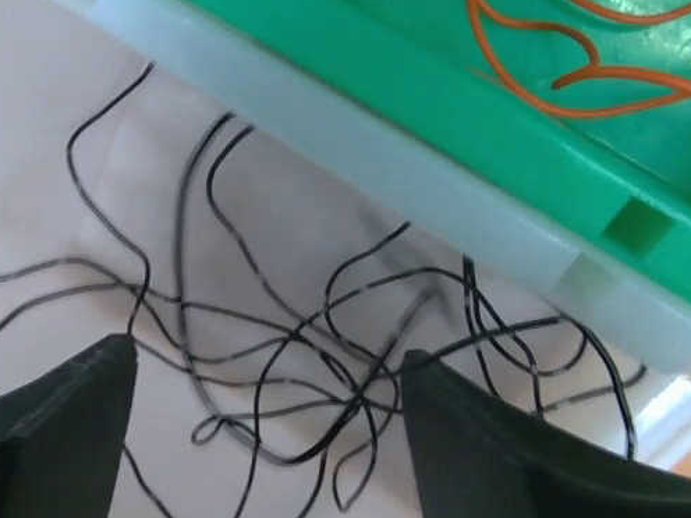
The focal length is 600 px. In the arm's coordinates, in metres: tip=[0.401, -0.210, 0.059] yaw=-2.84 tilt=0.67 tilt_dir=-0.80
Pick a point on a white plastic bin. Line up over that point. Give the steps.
White plastic bin: at (27, 24)
Spot straight below the gripper: (308, 311)
Offset right in the image ~ -0.043 m
Offset up in the image ~ 0.074 m
Image right, in the arm's axes = (cos(yaw), sin(yaw)) = (cos(-2.84), sin(-2.84)) = (-0.955, -0.297)
Image up, in the arm's axes = (-sin(yaw), cos(yaw)) = (0.297, -0.955)
Move = offset right * image right + offset up * image up = -0.043 * (-0.955, -0.297) + 0.074 * (0.297, -0.955) = (0.063, -0.058) m
Target = tip + move = (0.401, -0.210) + (0.063, -0.058) = (0.464, -0.268) m
Distance to move = sqrt(0.063**2 + (-0.058)**2) = 0.086 m
Lined up before the move (within 0.02 m)? 0.086 >= 0.02, so no
